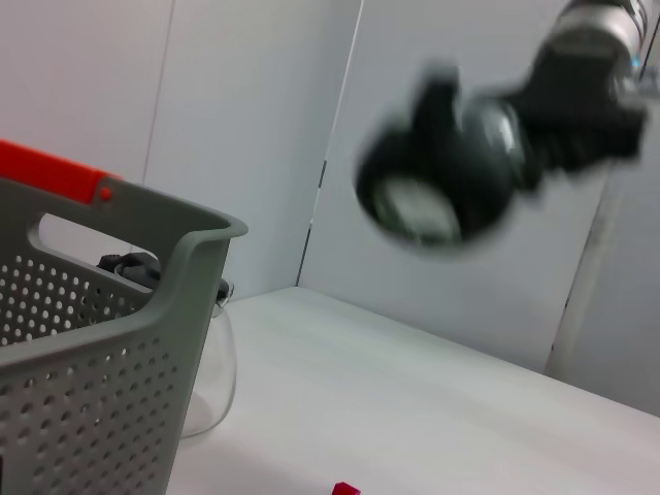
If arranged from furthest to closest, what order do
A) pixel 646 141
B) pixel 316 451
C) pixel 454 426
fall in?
pixel 646 141
pixel 454 426
pixel 316 451

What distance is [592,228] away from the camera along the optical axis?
2.829 ft

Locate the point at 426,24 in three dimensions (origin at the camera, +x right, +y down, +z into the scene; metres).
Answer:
(0.147, -0.326, 0.905)

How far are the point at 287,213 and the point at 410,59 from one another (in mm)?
288

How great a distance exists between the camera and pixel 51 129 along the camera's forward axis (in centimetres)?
51.8

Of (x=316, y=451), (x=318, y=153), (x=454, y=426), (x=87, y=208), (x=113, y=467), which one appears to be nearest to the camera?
(x=113, y=467)

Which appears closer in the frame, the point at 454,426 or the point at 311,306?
the point at 454,426

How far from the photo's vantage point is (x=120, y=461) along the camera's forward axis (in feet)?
0.991

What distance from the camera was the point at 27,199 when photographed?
1.416 ft

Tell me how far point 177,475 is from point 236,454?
2.21 inches

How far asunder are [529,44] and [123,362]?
762 millimetres

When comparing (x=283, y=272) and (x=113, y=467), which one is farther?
(x=283, y=272)

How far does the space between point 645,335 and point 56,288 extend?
2.453ft

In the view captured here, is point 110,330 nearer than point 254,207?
Yes

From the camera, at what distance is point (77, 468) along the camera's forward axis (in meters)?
0.273

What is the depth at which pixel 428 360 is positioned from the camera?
81.6 centimetres

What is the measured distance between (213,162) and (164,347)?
446mm

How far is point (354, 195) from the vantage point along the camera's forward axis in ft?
3.173

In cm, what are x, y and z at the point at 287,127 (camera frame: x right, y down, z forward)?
(-4.9, -16.7, 84.6)

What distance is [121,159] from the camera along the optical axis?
0.596m

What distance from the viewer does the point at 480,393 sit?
0.740 metres

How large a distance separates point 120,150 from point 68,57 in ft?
0.332

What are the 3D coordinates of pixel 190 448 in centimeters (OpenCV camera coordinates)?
(-10.2, 15.1, 48.4)
